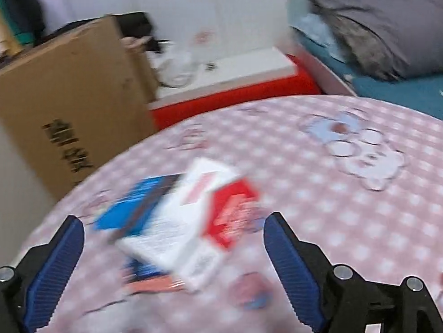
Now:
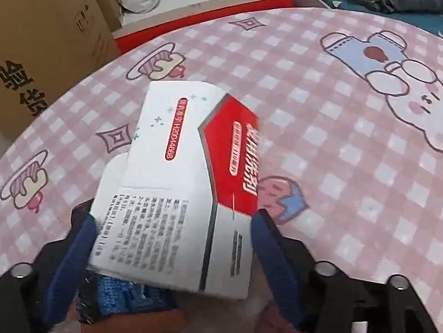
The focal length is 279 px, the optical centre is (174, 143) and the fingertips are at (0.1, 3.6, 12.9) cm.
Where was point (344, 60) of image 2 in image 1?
[313, 134]
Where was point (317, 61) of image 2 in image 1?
[293, 137]
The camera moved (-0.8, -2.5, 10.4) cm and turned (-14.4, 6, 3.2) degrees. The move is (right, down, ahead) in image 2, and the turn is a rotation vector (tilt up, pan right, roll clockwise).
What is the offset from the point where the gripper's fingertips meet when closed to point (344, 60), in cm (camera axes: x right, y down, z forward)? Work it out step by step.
In image 1: (313, 134)
Lens distortion: too large to triangulate
Estimated depth ≈ 17.3 cm
Right of the camera ≈ 12.8 cm
Down from the camera ≈ -6.2 cm
Offset = (right, down, depth) − fingertips = (12.8, -6.2, 17.3) − (0.1, 3.6, 12.9) = (12.7, -9.8, 4.4) cm
Is that point where the fingertips would close? no
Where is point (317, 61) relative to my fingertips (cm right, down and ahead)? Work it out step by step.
In image 1: (293, 137)
Lens distortion: too large to triangulate
Estimated depth ≈ 17.9 cm
Right of the camera ≈ 10.6 cm
Down from the camera ≈ -6.0 cm
Offset = (right, down, depth) − fingertips = (10.6, -6.0, 17.9) − (0.1, 3.6, 12.9) = (10.5, -9.6, 5.0) cm
Is that point where the fingertips would close? no
